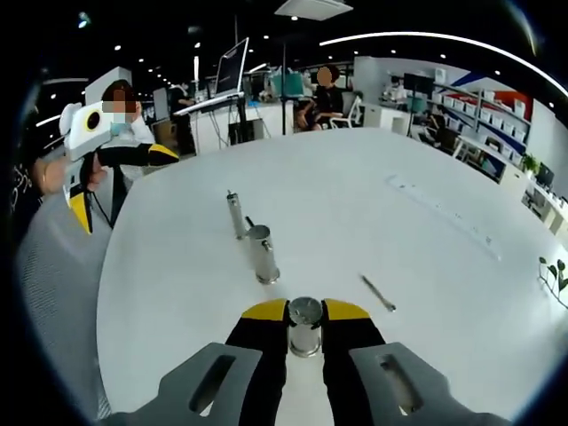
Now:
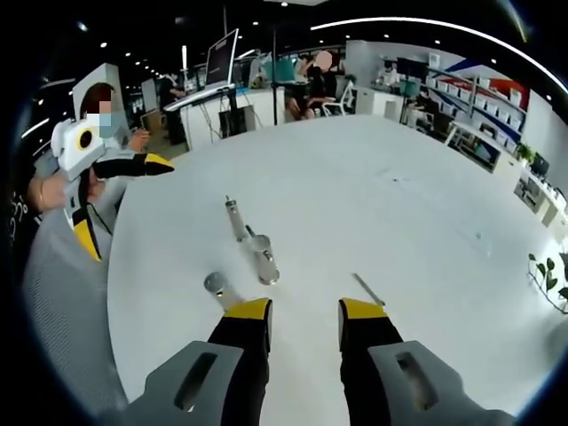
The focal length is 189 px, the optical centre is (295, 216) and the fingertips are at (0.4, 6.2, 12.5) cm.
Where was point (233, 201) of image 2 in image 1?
[235, 195]
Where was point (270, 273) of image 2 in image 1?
[270, 272]
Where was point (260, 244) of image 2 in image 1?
[258, 233]
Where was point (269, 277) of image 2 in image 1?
[268, 276]
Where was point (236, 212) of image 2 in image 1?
[237, 205]
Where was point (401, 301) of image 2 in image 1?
[411, 305]
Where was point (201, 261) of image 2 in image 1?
[199, 257]
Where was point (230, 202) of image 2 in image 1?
[231, 195]
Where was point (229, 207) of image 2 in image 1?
[230, 200]
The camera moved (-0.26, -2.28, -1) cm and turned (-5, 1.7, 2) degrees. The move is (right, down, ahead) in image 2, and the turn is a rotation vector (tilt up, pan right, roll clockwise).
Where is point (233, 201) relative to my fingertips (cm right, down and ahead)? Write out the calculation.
Match in image 1: (235, 195)
Lens distortion: small
Without the rotation = (235, 195) rotated by (5, -1.7, -2) degrees = (227, 180)
Shift in y = 180 - 201 = -21 px
Pixels from centre = 180 - 216 = -36 px
Depth = (focal length * move down - pixels from centre * move ahead) / shift = (189 * (-2.28) - (-36) * (-1)) / (-21) = (-430.92 - 36) / (-21) = -466.92 / (-21) = 22.2 cm
Right of the camera ≈ -7.5 cm
Down from the camera ≈ -1.8 cm
Offset = (right, down, depth) - fingertips = (-7.5, -1.8, 22.2) - (0.4, 6.2, 12.5) = (-7.9, -8.0, 9.7) cm
If I closed now, would that point be between the fingertips? no
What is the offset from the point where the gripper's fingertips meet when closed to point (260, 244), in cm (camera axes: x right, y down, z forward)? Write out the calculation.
Match in image 1: (258, 233)
Lens distortion: small
Without the rotation = (258, 233) rotated by (5, -1.7, -2) degrees = (253, 218)
Shift in y = 218 - 244 = -26 px
Pixels from centre = 218 - 216 = 2 px
Depth = (focal length * move down - pixels from centre * move ahead) / shift = (189 * (-2.28) - 2 * (-1)) / (-26) = (-430.92 - (-2)) / (-26) = -428.92 / (-26) = 16.5 cm
Right of the camera = (x - centre x) * depth / focal length = (260 - 295) * 16.5 / 189 = -3.1 cm
Down from the camera = (y - centre y) * depth / focal length = (244 - 216) * 16.5 / 189 = 2.4 cm
Offset = (right, down, depth) - fingertips = (-3.1, 2.4, 16.5) - (0.4, 6.2, 12.5) = (-3.5, -3.8, 4.0) cm
If I closed now, would that point be between the fingertips? no
